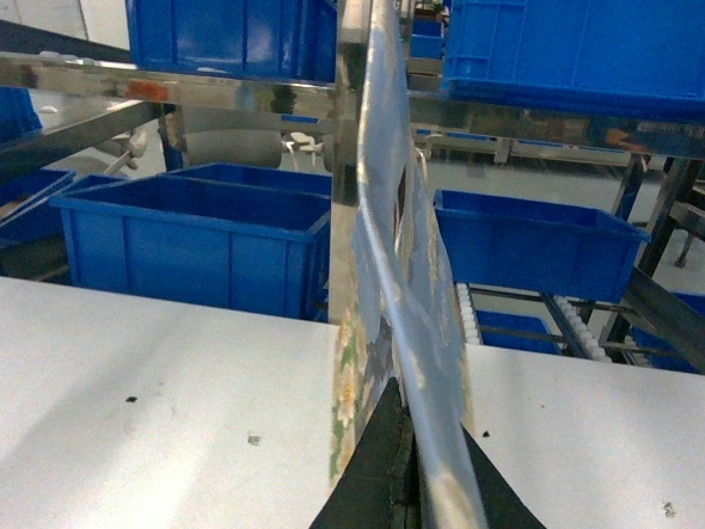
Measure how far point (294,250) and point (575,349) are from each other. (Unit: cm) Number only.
56.2
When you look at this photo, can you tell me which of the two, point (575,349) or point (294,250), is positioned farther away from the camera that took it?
point (575,349)
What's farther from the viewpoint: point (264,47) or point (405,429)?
point (264,47)
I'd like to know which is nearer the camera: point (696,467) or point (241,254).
point (696,467)
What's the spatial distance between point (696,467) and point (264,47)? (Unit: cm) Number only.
88.2
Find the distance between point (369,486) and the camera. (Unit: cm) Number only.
6.7
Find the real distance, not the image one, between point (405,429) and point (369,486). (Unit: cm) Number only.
1.5
